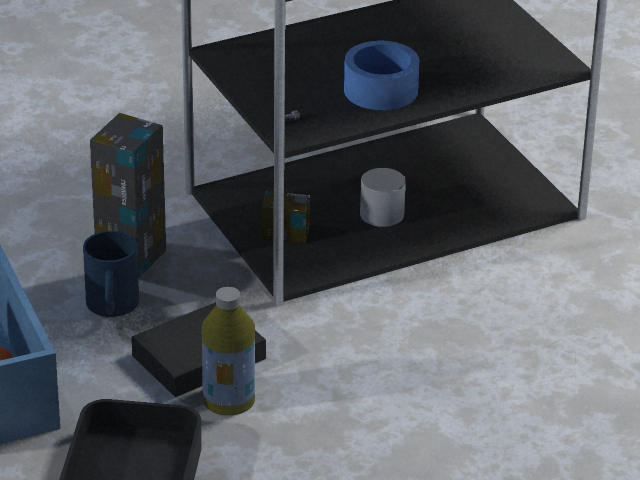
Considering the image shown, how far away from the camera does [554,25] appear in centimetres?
375.2

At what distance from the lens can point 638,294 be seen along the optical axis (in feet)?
10.383

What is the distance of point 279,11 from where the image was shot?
2.870 m

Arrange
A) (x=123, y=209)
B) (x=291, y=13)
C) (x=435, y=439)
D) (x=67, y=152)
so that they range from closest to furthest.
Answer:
(x=435, y=439) → (x=123, y=209) → (x=67, y=152) → (x=291, y=13)

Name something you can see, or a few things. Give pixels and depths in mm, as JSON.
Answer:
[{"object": "mug", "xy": [111, 273], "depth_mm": 3054}]

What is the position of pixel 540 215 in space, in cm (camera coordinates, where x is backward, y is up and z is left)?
(-330.0, 3.4, -31.0)

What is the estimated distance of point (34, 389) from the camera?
2866mm

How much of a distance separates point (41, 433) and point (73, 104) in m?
0.770

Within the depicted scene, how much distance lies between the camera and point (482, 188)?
335.3 centimetres

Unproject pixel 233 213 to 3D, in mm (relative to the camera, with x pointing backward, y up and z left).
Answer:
(-3293, 37, 121)

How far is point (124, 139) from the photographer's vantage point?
308.2 centimetres

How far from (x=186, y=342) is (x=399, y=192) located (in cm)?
41.8

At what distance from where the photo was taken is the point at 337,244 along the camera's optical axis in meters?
3.235

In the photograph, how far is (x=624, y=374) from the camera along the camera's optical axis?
3.023 metres

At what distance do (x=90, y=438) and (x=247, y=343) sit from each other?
227 mm

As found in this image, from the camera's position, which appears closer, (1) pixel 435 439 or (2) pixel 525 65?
(1) pixel 435 439

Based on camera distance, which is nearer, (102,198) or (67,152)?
(102,198)

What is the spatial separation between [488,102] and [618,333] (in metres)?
0.351
